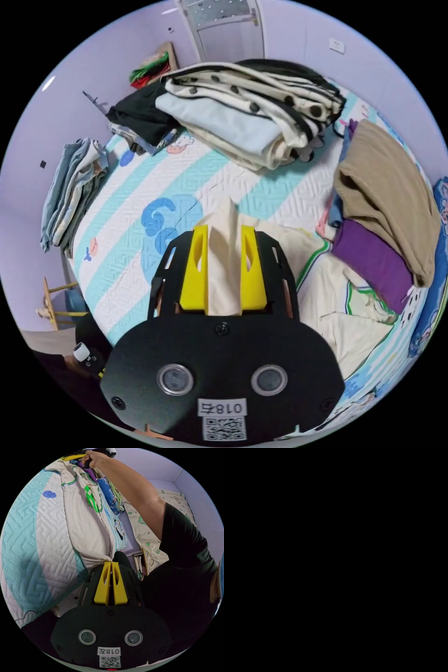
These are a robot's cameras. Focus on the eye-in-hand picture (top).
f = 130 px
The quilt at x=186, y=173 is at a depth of 26.1 cm.
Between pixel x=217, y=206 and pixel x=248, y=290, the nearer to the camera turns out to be pixel x=248, y=290.
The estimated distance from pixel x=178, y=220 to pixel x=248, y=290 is 20.6 cm.
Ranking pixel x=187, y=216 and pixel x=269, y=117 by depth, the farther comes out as pixel x=187, y=216.
